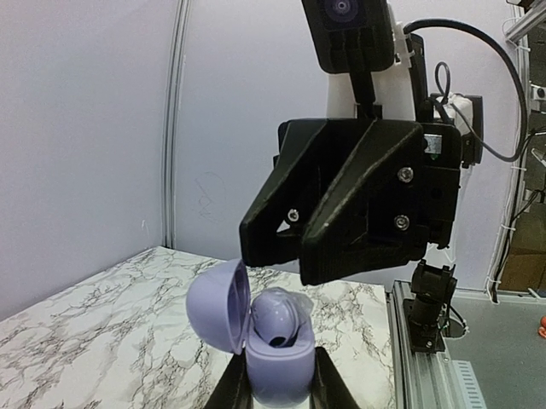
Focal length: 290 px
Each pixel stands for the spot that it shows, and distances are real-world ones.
<question>Please give distance of the spot at pixel (x=333, y=102) from the spot at pixel (x=166, y=385).</question>
<answer>40.8 cm</answer>
<question>How far does the camera sit from the spot at pixel (x=166, y=385)?</question>
<answer>33.8 cm</answer>
<question>How far back from the lens is the lilac charging case at (x=277, y=371)?</question>
<answer>6.8 cm</answer>
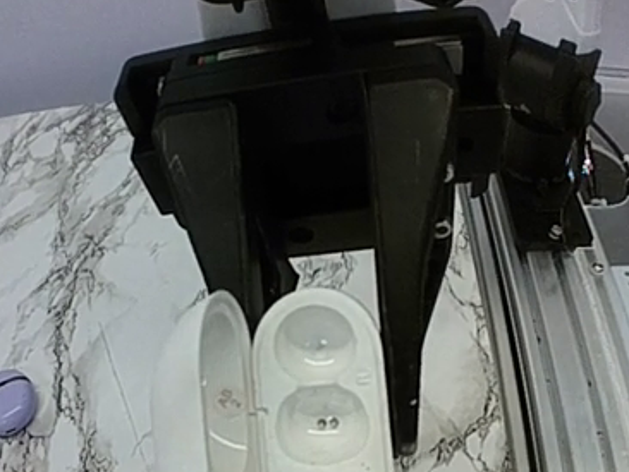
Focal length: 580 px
<question>Please give distance of the spot at pixel (x=153, y=323) from the small lilac bud at (x=4, y=402).</question>
<answer>12.9 cm</answer>
<question>How far does the camera sit from the small lilac bud at (x=4, y=402)?</question>
<answer>36.1 cm</answer>
<question>How far back from the lens is the spot at pixel (x=555, y=115)?</question>
<answer>41.5 cm</answer>
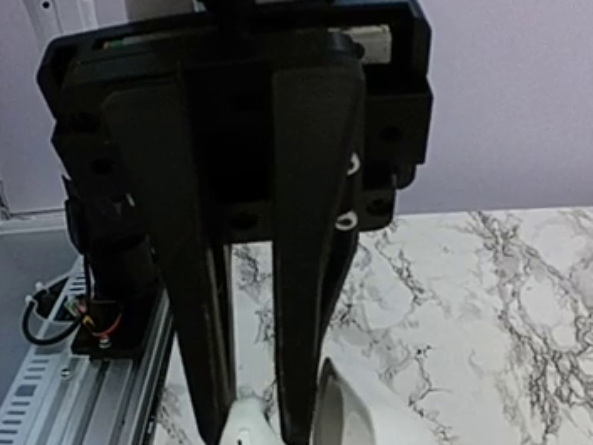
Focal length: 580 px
<question>Please give distance of the spot at pixel (x=452, y=225) from the spot at pixel (x=326, y=121).</question>
<answer>58.0 cm</answer>
<question>How far does the camera sit from the spot at pixel (x=420, y=66)?</question>
<answer>14.8 cm</answer>
<question>How far back from the lens is the spot at pixel (x=419, y=27)?</question>
<answer>13.9 cm</answer>
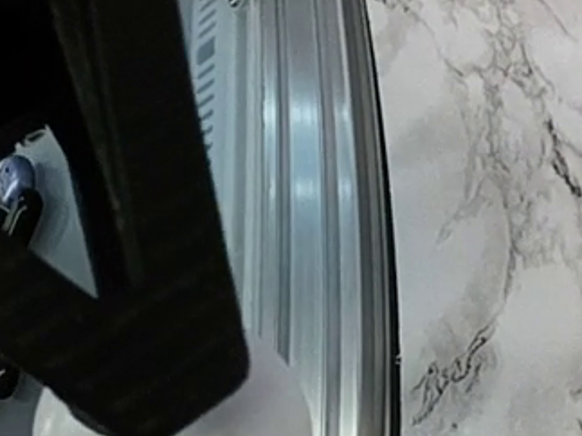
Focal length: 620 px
<question>Please give distance of the spot at pixel (x=17, y=408) from the spot at pixel (x=81, y=299).</question>
<answer>47.3 cm</answer>
<question>How far does the camera sit from the spot at pixel (x=375, y=366)?</question>
<answer>23.0 cm</answer>
<question>How far back from the lens is the spot at pixel (x=141, y=381)?</question>
<answer>5.9 cm</answer>
